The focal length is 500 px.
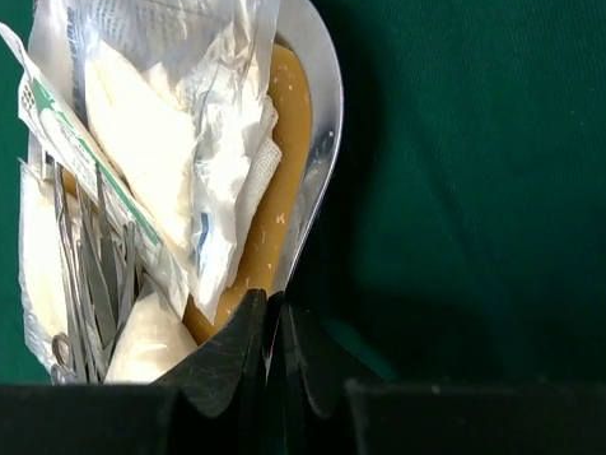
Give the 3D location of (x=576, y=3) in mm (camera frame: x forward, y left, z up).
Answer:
(94, -50, 41)

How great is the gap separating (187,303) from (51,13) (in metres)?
0.128

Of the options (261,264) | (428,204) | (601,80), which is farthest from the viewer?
(261,264)

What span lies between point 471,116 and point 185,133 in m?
0.080

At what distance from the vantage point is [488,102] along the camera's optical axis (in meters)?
0.108

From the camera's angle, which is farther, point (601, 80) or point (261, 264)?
point (261, 264)

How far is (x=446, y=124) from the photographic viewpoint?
0.115m

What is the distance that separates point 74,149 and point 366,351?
0.132 meters

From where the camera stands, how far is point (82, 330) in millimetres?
208

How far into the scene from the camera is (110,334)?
199 millimetres

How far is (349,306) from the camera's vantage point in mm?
144

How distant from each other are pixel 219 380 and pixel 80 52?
15.0 cm

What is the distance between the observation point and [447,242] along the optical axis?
0.120 metres

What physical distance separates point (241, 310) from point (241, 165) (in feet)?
0.135

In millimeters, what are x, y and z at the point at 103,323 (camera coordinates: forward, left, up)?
(198, 81, -39)

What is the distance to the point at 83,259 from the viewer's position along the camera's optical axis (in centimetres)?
19.8

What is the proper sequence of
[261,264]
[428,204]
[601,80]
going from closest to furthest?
1. [601,80]
2. [428,204]
3. [261,264]

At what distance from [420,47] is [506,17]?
19mm

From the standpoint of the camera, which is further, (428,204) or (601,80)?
(428,204)

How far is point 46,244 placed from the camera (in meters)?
0.226

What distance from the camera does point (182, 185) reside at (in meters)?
0.150

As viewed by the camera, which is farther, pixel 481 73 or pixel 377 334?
pixel 377 334

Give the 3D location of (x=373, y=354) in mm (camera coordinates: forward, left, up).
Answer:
(141, -20, -36)
